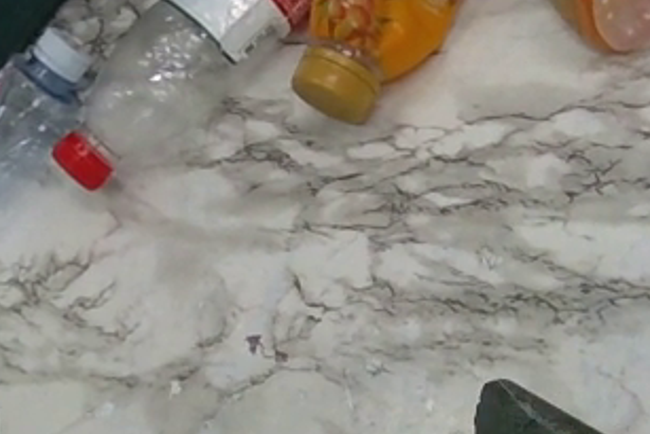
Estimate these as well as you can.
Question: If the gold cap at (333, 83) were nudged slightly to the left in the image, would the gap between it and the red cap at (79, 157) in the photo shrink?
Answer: yes

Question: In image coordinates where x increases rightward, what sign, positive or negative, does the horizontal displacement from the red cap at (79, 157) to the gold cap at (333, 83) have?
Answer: positive

